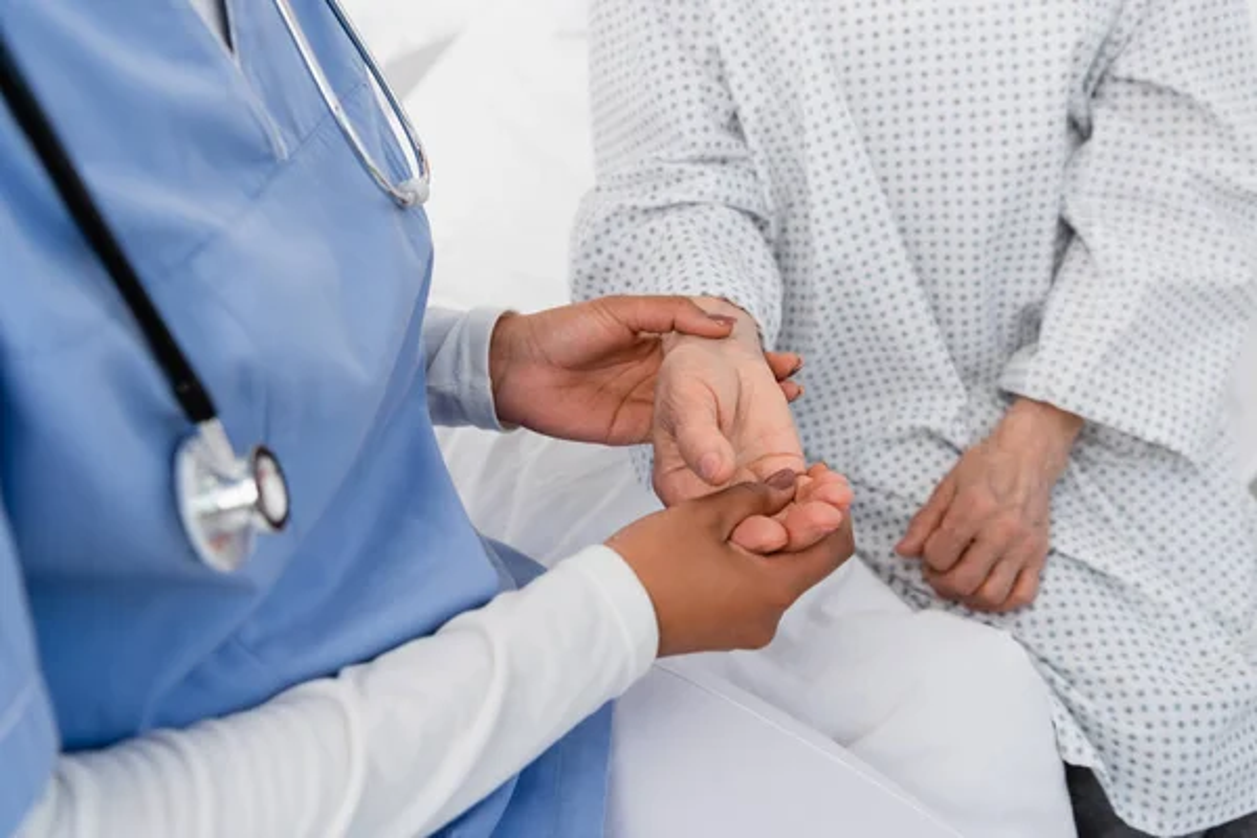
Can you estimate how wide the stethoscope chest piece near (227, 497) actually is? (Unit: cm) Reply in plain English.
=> 5 cm wide.
